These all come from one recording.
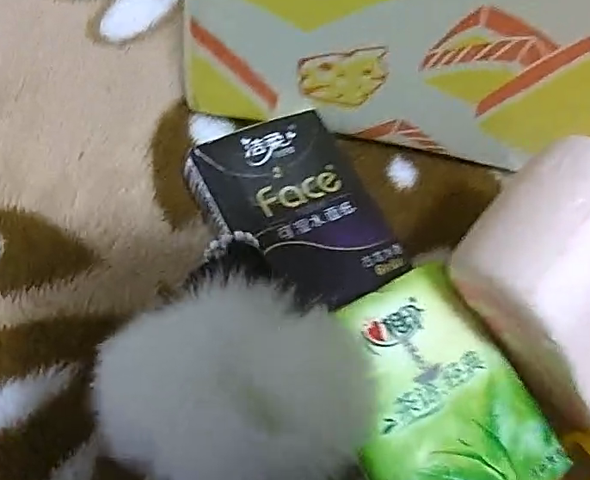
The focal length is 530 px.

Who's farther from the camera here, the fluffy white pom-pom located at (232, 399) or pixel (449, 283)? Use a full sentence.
Of the fluffy white pom-pom located at (232, 399) and pixel (449, 283), the one sitting further away is pixel (449, 283).
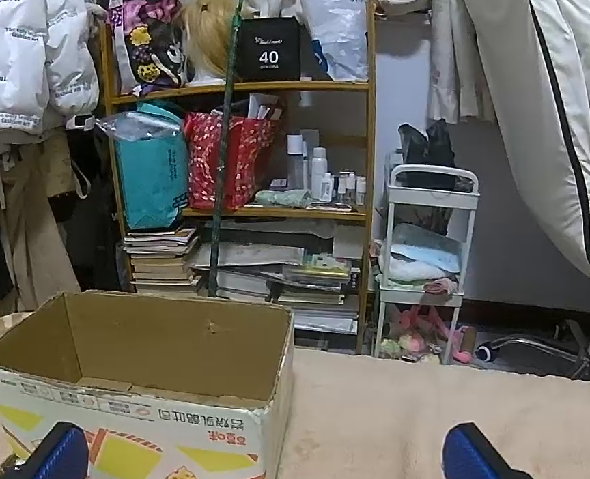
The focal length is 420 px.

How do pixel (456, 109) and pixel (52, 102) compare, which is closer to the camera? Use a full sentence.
Comparing pixel (456, 109) and pixel (52, 102), the smaller distance from the camera belongs to pixel (52, 102).
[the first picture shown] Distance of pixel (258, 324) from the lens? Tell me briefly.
Measured from the camera, pixel (258, 324) is 95 mm away.
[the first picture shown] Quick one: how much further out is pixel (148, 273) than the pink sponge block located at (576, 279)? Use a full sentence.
Pixel (148, 273) is farther from the camera than the pink sponge block located at (576, 279) by 52 mm.
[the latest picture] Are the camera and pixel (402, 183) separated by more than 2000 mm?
Nope
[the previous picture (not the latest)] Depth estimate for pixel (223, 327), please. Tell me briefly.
Along the camera's viewing axis, pixel (223, 327) is 94 mm out.
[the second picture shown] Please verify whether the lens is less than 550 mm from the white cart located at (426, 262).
Nope
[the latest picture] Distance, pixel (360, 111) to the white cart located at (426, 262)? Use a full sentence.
The distance from pixel (360, 111) to the white cart located at (426, 262) is 526 mm.
